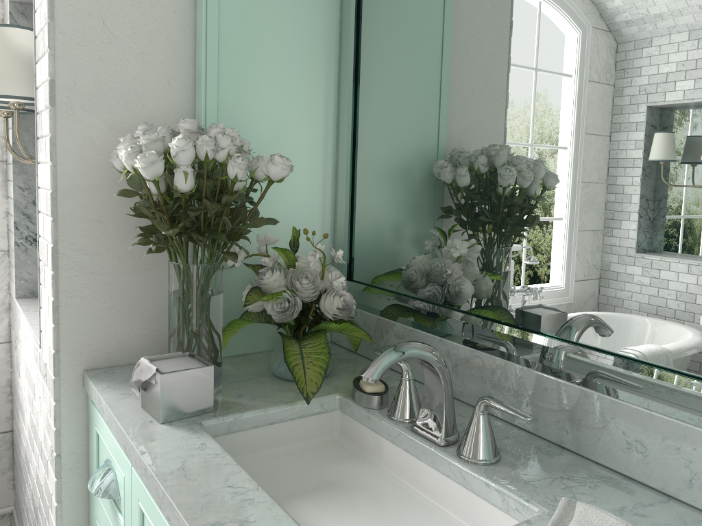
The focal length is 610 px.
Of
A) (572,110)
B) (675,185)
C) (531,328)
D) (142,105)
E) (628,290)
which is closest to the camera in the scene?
(675,185)

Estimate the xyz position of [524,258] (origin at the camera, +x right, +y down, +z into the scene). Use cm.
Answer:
(36, 4, 128)

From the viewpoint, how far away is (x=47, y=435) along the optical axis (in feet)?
5.44

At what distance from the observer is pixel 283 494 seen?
120 cm

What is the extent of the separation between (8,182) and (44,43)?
1162 mm

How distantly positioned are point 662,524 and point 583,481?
0.15 meters

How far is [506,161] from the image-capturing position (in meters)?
1.31

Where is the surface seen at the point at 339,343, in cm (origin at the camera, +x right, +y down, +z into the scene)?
(-4, 33, 187)

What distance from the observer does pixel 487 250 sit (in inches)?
53.6

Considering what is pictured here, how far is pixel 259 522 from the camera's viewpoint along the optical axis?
907 mm

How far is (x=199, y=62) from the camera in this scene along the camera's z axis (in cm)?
161

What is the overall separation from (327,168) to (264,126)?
0.24 metres

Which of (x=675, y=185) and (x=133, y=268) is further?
(x=133, y=268)

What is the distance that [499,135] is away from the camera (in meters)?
1.32

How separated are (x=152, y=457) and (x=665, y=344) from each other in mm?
921

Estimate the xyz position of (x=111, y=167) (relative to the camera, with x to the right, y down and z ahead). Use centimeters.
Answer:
(-61, -18, 155)

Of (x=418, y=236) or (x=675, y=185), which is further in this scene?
(x=418, y=236)

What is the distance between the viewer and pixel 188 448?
44.9 inches

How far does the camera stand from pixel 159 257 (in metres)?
1.64

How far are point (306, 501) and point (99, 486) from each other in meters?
0.49

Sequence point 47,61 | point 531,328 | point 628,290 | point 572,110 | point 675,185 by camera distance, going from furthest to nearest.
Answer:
point 47,61, point 531,328, point 572,110, point 628,290, point 675,185

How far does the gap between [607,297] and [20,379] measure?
2.06 meters

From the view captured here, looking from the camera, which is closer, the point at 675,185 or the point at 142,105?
the point at 675,185
